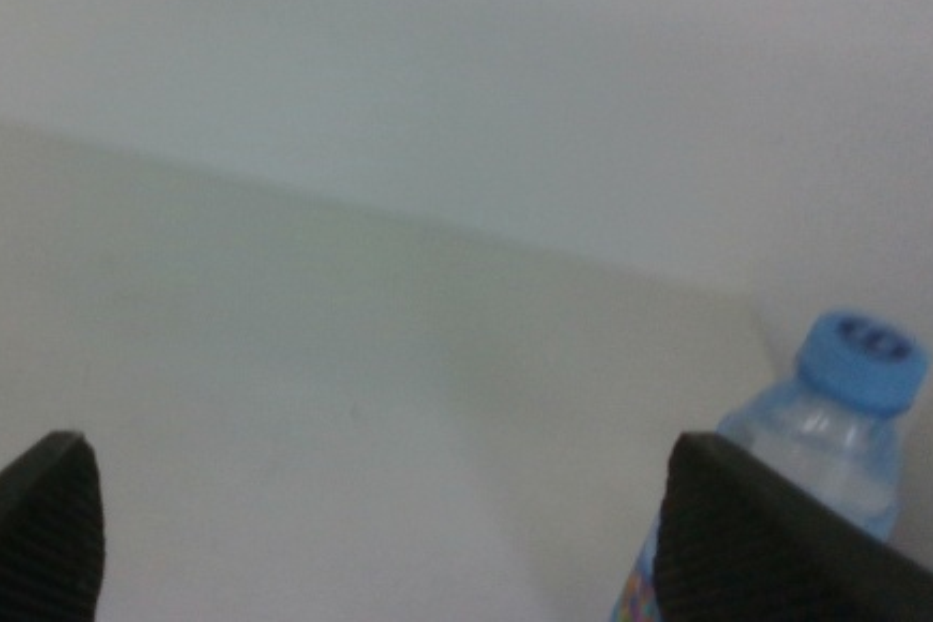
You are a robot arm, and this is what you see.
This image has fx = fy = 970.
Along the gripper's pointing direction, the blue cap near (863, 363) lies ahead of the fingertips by 12 cm.
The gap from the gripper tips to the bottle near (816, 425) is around 19 cm.
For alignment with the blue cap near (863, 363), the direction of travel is right.
